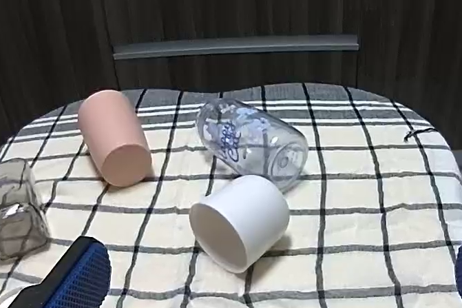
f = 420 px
Q: Turn this photo 90° to the right: does the paper cup @ 235,222 end up below or above the pink cup @ 109,126?
(A) above
(B) below
A: B
Q: Taking error as where the robot ended minus where it should be, in image x increasing rightward: if it should be at the paper cup @ 235,222 but ended at the pink cup @ 109,126, is the error negative or positive?
(A) positive
(B) negative
A: B
Q: If y increases upward from the bottom of the image, is the y of the paper cup @ 235,222 minus the y of the pink cup @ 109,126 positive or negative?
(A) positive
(B) negative
A: B
